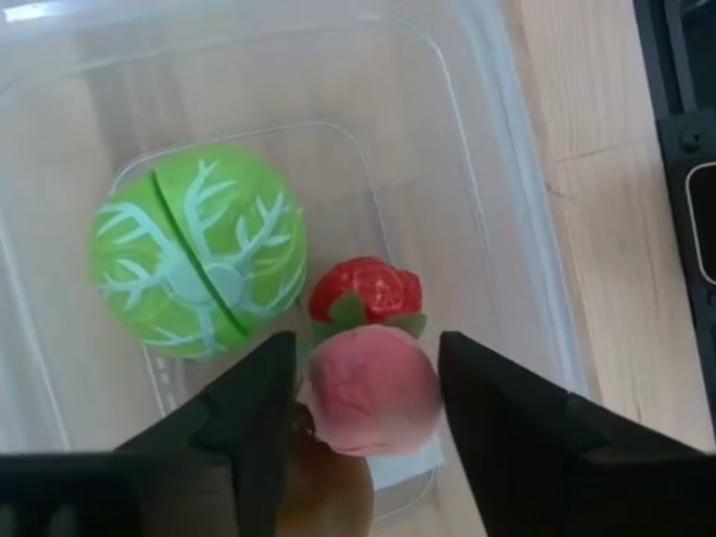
Q: Let me check the distance from the green cabbage at <200, 249> to point <533, 66>. In centimeters, please. Use a full sentence. Answer none if you can't see it.
A: The vector from the green cabbage at <200, 249> to point <533, 66> has a length of 13.4 cm.
